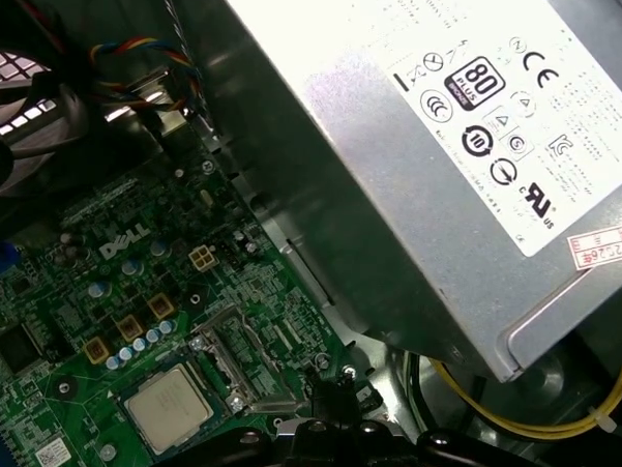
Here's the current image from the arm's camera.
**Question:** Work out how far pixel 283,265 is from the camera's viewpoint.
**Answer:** It's 22.1 centimetres away.

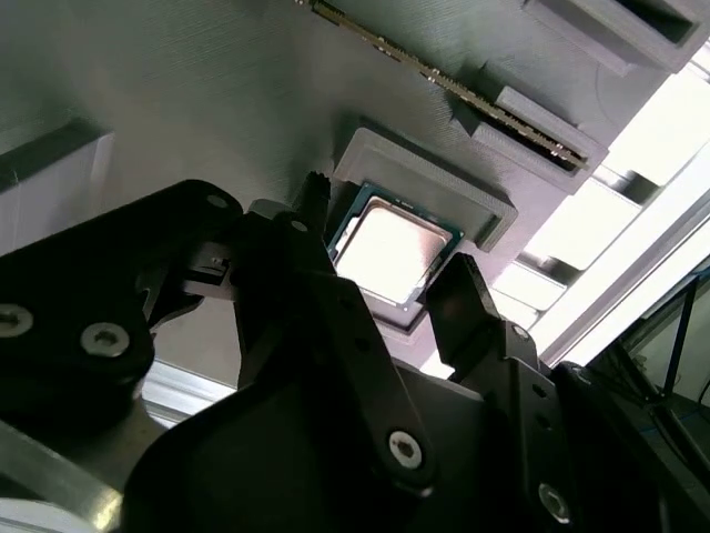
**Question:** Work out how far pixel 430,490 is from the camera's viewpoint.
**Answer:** It's 6.1 centimetres away.

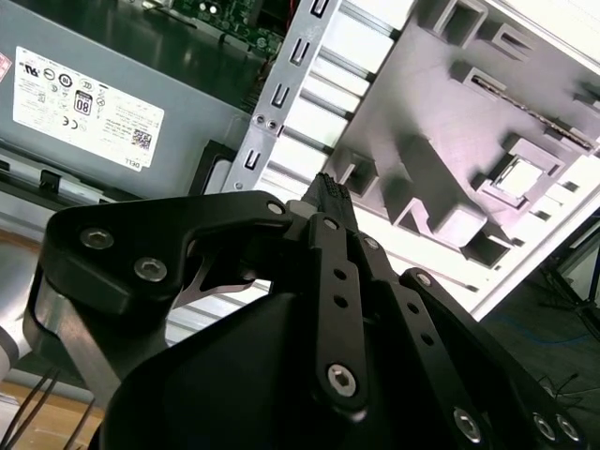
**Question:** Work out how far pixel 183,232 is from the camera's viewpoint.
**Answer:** It's 8.9 centimetres away.

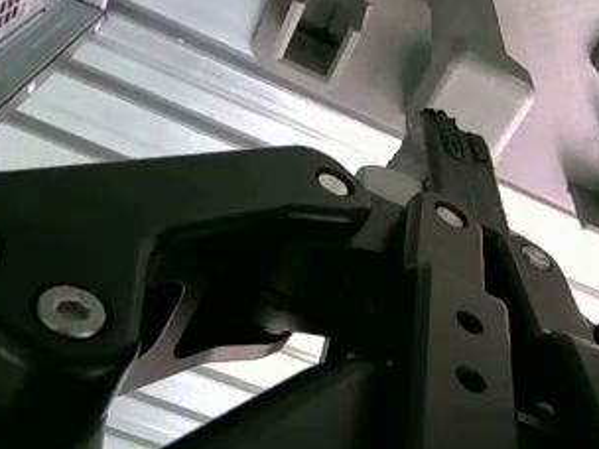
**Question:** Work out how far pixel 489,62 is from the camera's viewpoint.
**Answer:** It's 21.4 centimetres away.

